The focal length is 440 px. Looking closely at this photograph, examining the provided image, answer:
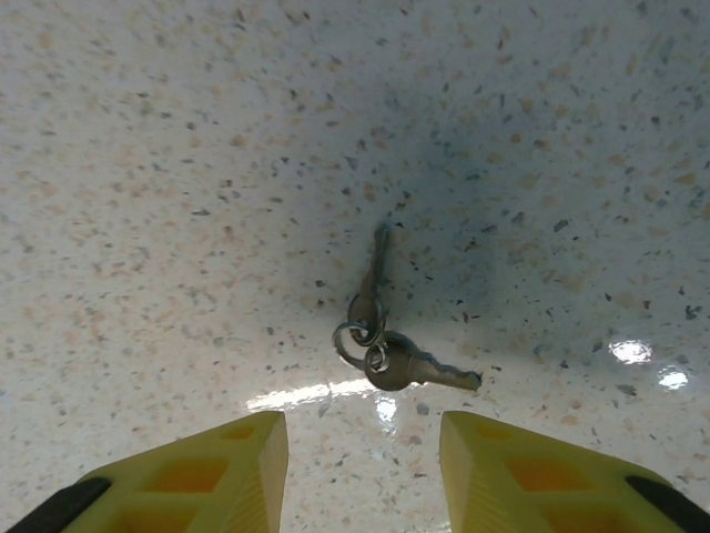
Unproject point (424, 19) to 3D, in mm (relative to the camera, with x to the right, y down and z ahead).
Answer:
(15, -55, 94)

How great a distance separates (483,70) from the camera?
94mm

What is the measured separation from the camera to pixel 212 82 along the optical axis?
10.9 cm

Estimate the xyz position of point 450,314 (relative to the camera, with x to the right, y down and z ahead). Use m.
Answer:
(0.024, 0.011, 0.110)

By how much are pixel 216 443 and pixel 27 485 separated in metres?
0.149

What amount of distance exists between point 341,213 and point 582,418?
0.262 feet

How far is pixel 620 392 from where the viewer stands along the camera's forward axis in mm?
105

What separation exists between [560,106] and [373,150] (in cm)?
4.2

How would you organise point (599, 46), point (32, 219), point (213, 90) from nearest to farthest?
point (599, 46) < point (213, 90) < point (32, 219)

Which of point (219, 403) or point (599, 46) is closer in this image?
point (599, 46)

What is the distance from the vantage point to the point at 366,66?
9.9 cm

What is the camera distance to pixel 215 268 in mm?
122

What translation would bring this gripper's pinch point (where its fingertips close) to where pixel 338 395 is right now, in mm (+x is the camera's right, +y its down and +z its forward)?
(-6, 1, 31)

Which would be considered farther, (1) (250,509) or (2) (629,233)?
(2) (629,233)

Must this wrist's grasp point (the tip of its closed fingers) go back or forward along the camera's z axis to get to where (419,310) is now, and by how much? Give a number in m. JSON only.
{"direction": "forward", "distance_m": 0.019}

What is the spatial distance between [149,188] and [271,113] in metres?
0.042

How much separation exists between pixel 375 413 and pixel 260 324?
4.1 centimetres

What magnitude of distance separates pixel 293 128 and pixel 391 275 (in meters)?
0.044

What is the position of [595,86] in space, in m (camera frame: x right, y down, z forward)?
(0.050, -0.039, 0.090)

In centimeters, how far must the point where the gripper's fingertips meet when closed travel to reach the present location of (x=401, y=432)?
3.3

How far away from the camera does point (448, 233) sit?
10.5 cm

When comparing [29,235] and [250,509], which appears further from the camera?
[29,235]

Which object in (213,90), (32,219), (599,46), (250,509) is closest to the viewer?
(250,509)

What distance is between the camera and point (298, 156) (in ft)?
0.356

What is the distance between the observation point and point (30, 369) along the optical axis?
151 mm

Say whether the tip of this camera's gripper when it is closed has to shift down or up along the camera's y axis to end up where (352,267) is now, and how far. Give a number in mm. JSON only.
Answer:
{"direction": "up", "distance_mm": 36}

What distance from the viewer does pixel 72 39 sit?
0.115 meters
